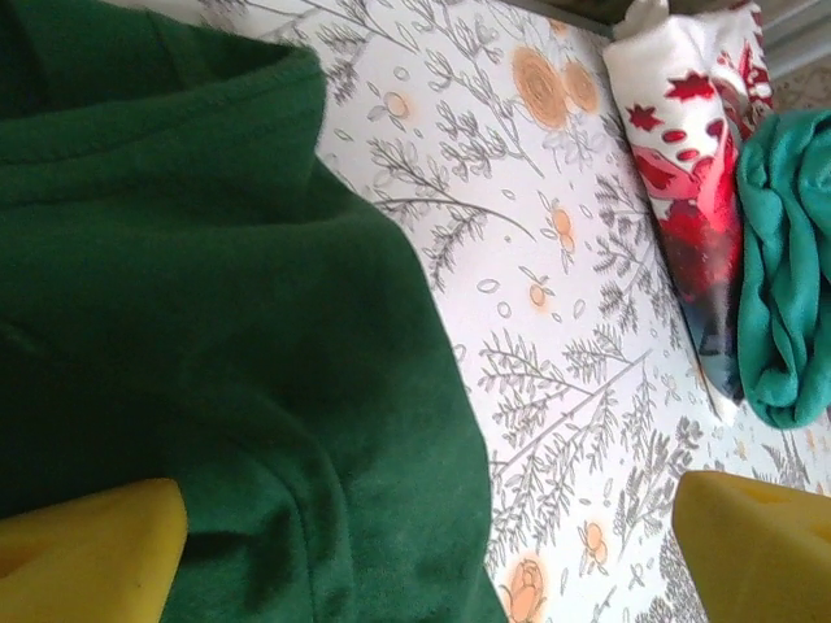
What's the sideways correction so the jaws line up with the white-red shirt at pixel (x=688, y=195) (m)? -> It's 0.135 m right.
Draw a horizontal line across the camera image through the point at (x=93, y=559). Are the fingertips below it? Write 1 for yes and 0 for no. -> 0.
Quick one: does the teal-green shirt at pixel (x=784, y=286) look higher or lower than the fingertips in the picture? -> The teal-green shirt at pixel (x=784, y=286) is higher in the picture.
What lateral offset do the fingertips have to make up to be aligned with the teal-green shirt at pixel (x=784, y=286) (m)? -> About 0.182 m right.
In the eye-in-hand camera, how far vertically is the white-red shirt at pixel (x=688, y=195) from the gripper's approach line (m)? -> About 0.014 m up.
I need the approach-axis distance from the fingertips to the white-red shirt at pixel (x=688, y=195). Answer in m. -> It's 0.189 m.
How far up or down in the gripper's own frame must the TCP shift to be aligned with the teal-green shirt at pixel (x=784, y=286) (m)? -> You'd move 0.026 m down.
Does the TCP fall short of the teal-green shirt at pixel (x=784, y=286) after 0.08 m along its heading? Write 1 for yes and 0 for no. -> 1
